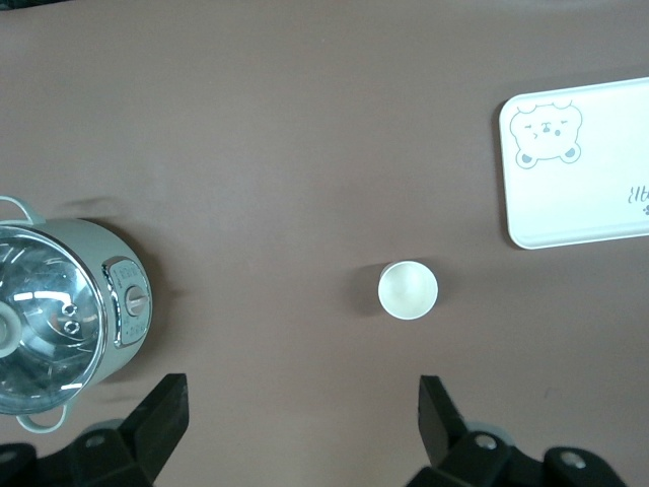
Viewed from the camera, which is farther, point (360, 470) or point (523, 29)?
point (360, 470)

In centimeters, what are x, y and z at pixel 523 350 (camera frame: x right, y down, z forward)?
(30.0, 15.7, 59.7)

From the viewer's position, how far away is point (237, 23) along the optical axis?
0.568 metres

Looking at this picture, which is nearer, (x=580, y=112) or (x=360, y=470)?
(x=580, y=112)

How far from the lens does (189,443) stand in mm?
635

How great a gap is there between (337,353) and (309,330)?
56mm

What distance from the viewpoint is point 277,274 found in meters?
0.602

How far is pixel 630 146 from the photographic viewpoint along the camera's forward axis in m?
0.561

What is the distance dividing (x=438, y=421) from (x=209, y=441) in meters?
0.617

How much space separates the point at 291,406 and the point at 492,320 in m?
0.339

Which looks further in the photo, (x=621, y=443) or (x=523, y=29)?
(x=621, y=443)

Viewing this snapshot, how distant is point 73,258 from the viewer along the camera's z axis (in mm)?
479

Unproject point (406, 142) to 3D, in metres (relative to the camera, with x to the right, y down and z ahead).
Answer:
(0.115, -0.154, 0.575)

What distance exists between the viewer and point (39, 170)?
600 millimetres

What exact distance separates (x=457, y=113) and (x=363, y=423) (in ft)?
1.621

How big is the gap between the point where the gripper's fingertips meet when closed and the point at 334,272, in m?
0.435

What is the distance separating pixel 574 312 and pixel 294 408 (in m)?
0.454

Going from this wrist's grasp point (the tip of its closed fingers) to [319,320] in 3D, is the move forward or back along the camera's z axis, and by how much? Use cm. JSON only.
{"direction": "forward", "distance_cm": 44.2}

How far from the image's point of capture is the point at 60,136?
59.4 centimetres

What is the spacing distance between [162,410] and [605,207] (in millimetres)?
649

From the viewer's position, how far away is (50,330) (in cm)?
55.5

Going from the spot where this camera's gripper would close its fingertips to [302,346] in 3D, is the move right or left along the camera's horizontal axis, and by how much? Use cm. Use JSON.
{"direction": "left", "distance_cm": 2.9}

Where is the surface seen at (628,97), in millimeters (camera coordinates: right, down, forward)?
(427, -213, 554)

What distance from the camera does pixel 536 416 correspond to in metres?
0.607

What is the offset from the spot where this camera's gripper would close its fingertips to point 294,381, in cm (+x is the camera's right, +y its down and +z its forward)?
(-4.2, 14.8, 45.3)
